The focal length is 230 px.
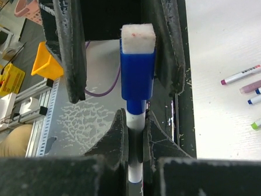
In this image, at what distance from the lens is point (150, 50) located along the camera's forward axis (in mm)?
78

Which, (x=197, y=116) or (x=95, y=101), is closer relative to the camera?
(x=197, y=116)

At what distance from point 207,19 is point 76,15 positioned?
452mm

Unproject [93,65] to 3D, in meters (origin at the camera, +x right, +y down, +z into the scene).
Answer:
(-0.114, -0.100, 0.703)

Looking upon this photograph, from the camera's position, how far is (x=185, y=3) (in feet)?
1.735

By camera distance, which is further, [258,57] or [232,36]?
[232,36]

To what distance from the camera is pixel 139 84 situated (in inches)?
3.51

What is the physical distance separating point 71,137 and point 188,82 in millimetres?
370

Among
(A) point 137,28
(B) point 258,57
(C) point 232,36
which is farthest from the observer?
(C) point 232,36

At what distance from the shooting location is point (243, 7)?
16.48 inches

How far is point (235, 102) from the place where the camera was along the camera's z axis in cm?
37.2

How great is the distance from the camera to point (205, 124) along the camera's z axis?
1.303 feet

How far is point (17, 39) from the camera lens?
4239 millimetres

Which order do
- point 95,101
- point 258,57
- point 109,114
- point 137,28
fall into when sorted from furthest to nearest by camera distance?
point 95,101 > point 109,114 > point 258,57 > point 137,28

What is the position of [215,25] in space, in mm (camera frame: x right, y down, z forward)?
(174, -148, 449)

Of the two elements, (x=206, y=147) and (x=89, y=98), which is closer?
(x=206, y=147)

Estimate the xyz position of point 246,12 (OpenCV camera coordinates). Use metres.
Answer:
(0.219, -0.162, 0.411)

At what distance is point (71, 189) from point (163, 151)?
0.176ft

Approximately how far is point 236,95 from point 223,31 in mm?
138

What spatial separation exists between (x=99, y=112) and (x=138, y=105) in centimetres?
51.2

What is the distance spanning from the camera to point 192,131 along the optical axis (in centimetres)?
41.5

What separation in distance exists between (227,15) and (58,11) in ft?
1.452

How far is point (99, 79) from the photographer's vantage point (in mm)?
655
